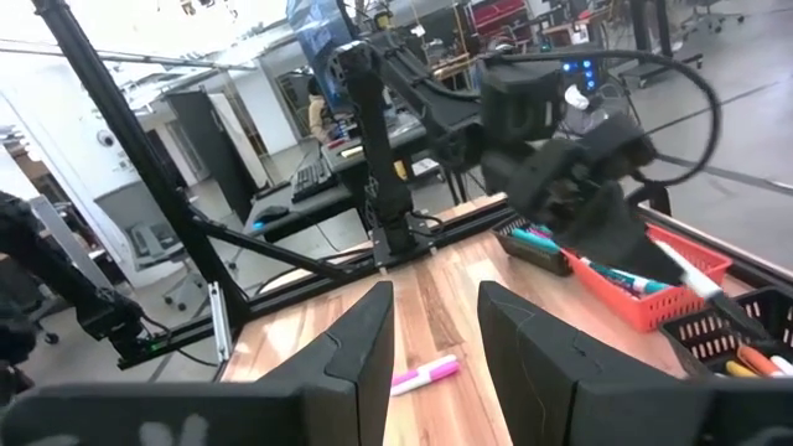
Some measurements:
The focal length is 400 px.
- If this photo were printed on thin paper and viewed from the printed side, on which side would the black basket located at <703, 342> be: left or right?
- right
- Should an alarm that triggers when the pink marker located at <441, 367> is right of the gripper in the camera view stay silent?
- no
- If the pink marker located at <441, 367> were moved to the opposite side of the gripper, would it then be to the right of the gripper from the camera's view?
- no
